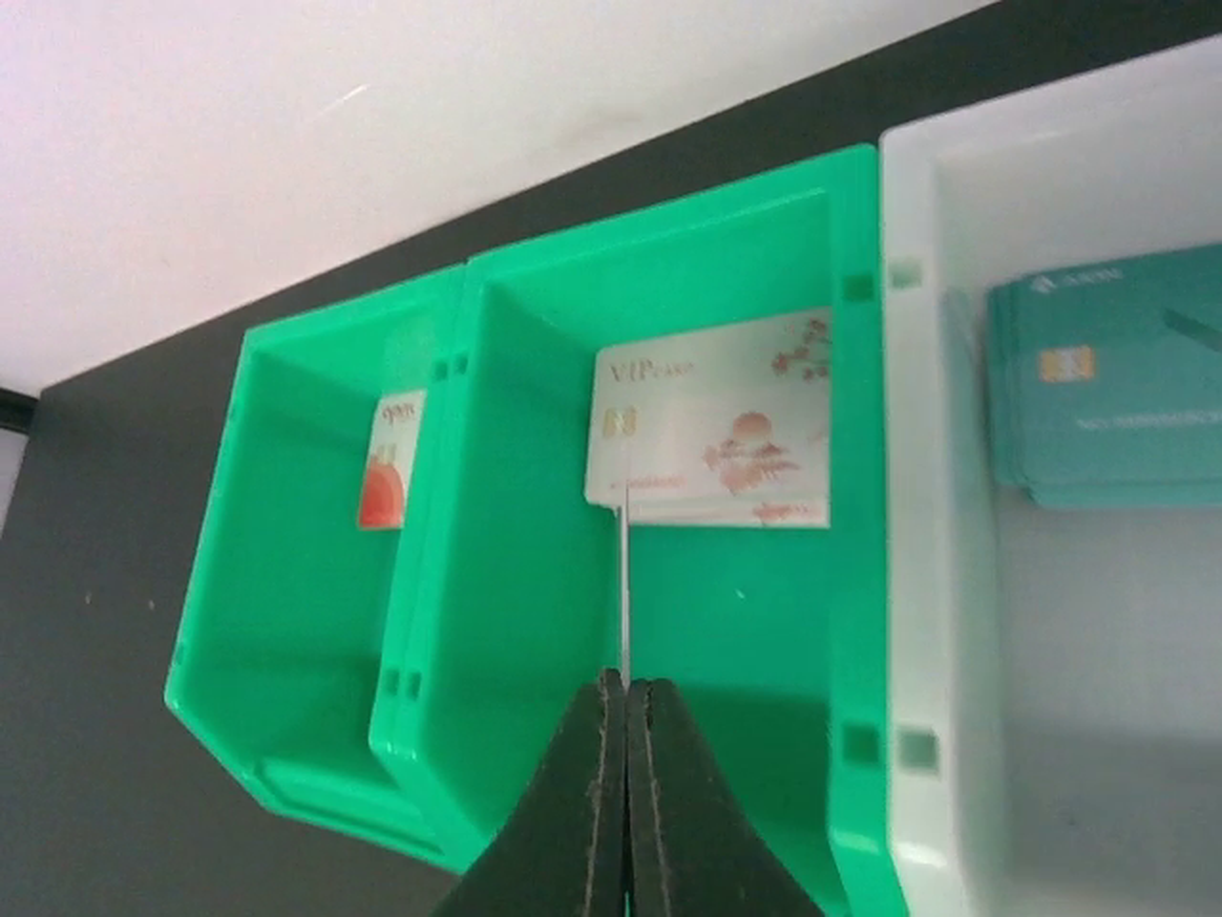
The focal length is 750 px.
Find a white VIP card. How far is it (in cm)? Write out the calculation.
Pixel: (716, 446)
Edge pixels: (702, 330), (717, 526)
Size in pixels = √((717 − 702)² + (526 − 330)²) = 197 px
Real size ≈ 6.1 cm
Depth = focal length × real size / size in pixels = 750 × 6.1 / 197 = 23.2 cm
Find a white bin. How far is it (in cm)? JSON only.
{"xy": [927, 575], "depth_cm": 12.7}
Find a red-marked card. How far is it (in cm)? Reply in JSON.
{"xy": [386, 488], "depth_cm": 30.8}
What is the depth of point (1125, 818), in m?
0.162
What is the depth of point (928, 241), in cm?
14.5
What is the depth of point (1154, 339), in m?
0.163
